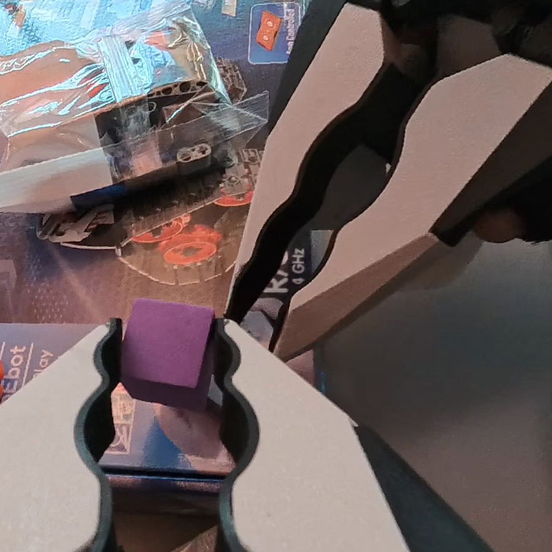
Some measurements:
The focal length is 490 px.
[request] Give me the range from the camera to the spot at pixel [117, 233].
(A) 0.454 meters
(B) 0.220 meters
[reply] B
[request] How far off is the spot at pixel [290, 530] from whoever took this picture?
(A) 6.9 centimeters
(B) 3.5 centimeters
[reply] A
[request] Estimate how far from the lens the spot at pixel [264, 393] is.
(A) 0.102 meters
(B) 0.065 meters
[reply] A
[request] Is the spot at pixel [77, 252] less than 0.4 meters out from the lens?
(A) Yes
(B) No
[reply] A
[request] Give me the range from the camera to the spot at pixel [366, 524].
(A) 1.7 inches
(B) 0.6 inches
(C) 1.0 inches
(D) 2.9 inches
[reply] D
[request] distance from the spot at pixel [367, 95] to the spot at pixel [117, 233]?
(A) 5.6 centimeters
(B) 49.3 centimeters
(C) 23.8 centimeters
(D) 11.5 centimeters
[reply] D
